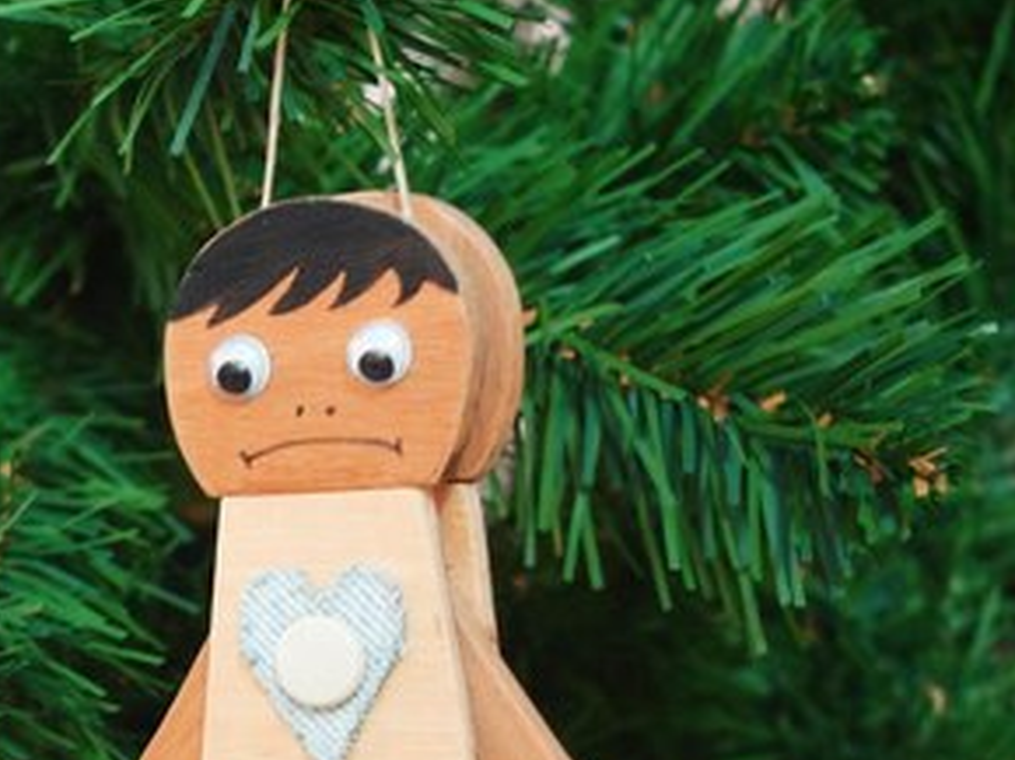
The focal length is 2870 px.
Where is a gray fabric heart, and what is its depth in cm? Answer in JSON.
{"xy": [351, 614], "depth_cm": 30.9}
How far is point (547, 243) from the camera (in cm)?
33.5
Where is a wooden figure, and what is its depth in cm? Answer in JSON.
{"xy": [362, 712], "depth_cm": 30.7}
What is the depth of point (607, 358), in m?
0.32
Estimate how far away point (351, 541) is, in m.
0.31
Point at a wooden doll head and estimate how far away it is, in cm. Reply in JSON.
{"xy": [344, 348], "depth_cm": 30.4}
